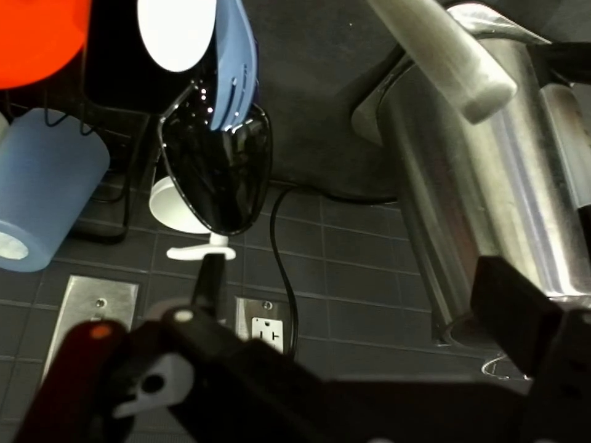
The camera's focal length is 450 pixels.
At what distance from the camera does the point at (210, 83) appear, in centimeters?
21.0 cm
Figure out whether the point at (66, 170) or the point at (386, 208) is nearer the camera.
The point at (66, 170)
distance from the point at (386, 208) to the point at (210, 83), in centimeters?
43.1 cm
